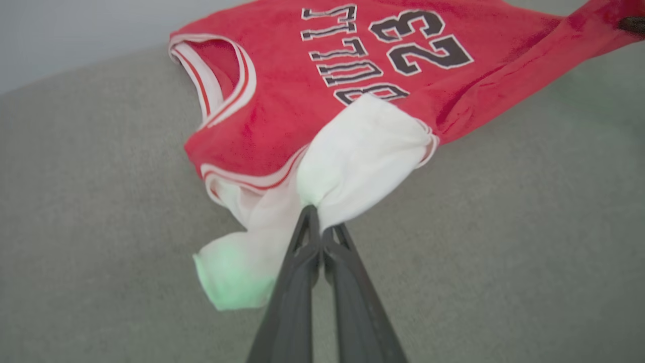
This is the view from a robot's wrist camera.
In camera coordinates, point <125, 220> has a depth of 19.2 cm.
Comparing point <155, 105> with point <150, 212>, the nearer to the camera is point <150, 212>.
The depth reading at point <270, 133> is 22.0 cm.
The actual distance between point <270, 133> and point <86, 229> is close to 16.6 cm.
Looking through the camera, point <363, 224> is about 19.9 cm away.
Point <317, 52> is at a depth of 27.3 cm.
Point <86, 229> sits 19.0 cm from the camera.
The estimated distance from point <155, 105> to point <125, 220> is 11.2 cm.
